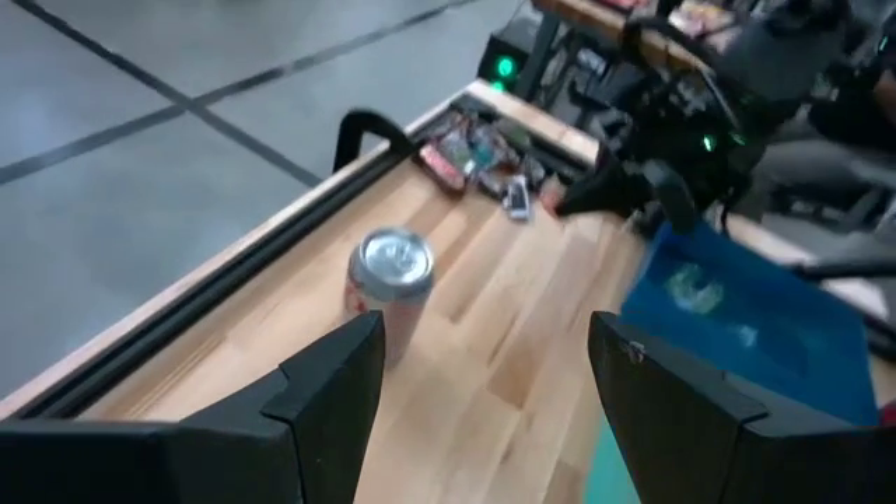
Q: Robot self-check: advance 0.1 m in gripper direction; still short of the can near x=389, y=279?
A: yes
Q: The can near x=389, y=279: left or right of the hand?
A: left
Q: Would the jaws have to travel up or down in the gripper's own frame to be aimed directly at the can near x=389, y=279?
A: down
